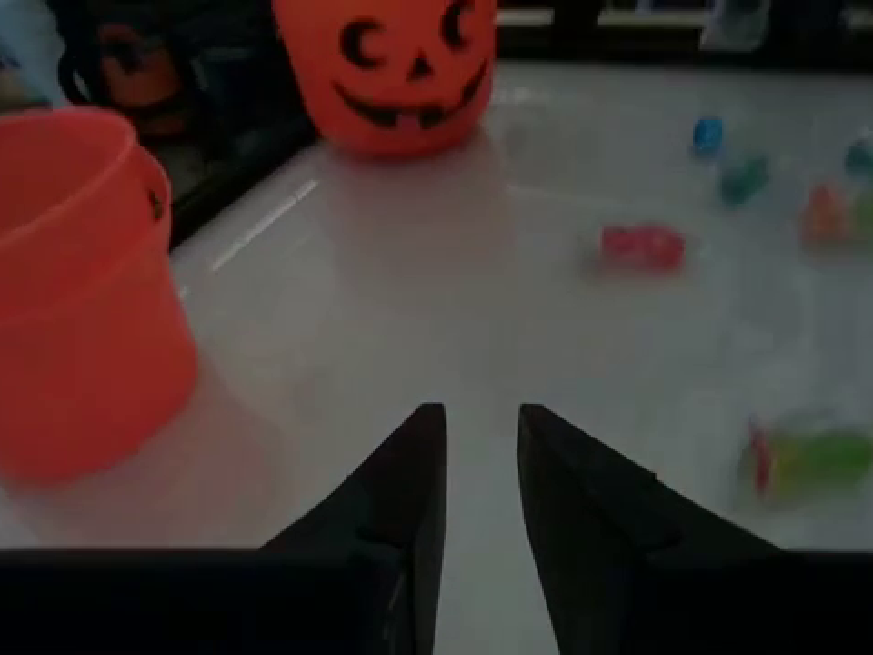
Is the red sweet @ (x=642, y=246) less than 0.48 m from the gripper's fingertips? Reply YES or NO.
YES
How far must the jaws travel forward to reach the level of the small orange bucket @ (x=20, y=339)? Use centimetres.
9.1 cm
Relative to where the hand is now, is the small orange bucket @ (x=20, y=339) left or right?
left
